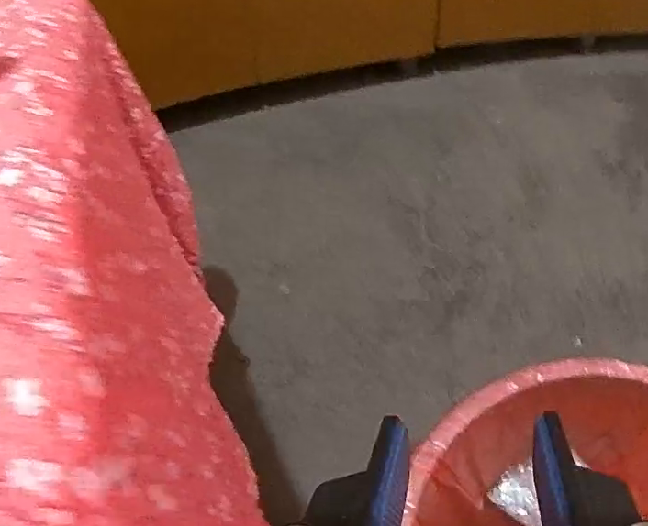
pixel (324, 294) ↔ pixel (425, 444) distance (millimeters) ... 463
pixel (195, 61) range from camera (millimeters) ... 1023
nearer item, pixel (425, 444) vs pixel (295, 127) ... pixel (425, 444)
